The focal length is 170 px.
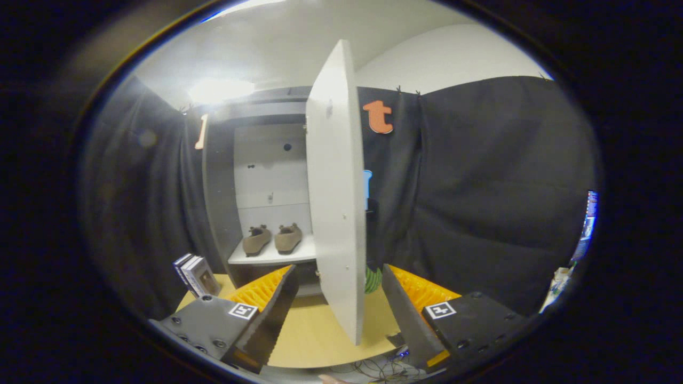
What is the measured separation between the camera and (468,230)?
0.76 metres

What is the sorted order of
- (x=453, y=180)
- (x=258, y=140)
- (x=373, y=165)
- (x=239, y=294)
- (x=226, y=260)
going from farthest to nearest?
(x=373, y=165)
(x=453, y=180)
(x=258, y=140)
(x=226, y=260)
(x=239, y=294)

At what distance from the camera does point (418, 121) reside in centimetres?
97.6

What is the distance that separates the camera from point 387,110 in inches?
37.01

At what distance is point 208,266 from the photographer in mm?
577

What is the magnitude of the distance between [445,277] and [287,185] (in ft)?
3.62

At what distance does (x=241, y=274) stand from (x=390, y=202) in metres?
0.91

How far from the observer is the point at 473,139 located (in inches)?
27.06

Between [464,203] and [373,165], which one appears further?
[373,165]

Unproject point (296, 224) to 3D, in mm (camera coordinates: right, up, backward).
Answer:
(-233, -138, -805)

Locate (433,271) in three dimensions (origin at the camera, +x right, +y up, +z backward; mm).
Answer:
(582, -553, -972)

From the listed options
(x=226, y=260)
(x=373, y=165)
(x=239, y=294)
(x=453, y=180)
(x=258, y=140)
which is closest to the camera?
(x=239, y=294)

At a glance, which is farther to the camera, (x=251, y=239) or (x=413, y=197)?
(x=413, y=197)

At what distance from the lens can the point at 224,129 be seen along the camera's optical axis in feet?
1.66

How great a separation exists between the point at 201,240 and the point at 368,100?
1450 millimetres

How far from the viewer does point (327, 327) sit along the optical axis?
48.3 cm

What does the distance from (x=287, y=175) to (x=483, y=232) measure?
1.03 metres

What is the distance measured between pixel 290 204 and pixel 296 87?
0.83 meters

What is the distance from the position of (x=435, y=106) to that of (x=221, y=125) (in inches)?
45.61

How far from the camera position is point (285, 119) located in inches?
23.32

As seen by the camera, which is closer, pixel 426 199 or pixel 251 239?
pixel 251 239

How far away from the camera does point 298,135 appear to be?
763 millimetres

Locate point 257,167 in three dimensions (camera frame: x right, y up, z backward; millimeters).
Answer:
(-407, 168, -722)
